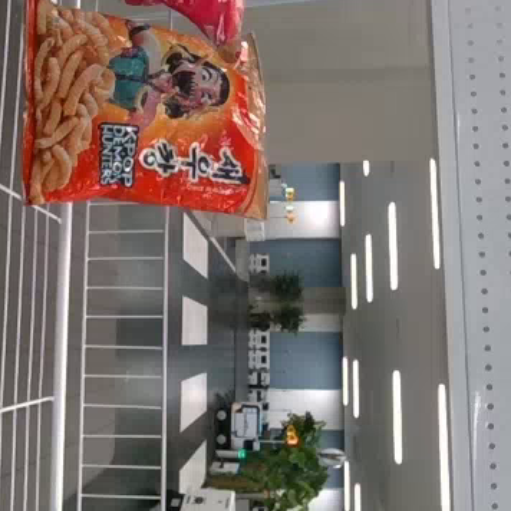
how wide the orange bag is in millimeters?
=> 198
If I'm looking through this camera, how far away is the orange bag in millimeters?
=> 461
